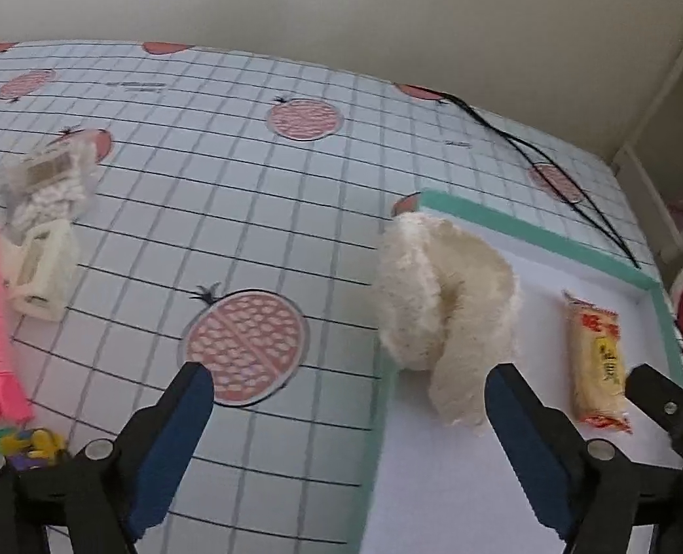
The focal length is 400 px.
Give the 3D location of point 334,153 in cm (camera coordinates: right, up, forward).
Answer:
(-0.6, 9.8, 31.0)

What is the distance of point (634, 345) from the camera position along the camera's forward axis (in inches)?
9.98

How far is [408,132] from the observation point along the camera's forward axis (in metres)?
0.351

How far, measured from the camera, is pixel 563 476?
0.063m

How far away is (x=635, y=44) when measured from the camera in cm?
36.3

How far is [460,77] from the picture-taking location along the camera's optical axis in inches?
18.38

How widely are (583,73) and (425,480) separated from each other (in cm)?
53.3

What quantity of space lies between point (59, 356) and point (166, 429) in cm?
14.8

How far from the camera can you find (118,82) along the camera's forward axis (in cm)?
32.0

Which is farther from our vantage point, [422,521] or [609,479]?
[422,521]

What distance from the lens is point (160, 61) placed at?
1.160 feet

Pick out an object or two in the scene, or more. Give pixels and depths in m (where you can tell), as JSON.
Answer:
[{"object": "yellow rice-cracker packet", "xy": [597, 361], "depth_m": 0.206}, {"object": "cream lace scrunchie", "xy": [443, 299]}, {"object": "teal-edged white tray", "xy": [518, 224], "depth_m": 0.265}, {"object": "small multicoloured clip", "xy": [1, 449]}, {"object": "cream clip", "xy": [44, 269], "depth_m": 0.167}]

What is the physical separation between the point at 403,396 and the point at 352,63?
1.425 ft

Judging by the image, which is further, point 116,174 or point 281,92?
point 281,92

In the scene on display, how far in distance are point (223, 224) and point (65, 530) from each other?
0.201 meters

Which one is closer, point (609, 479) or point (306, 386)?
point (609, 479)

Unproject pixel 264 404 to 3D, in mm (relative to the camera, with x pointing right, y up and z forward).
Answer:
(-38, -63, 188)

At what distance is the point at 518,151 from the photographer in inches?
14.49
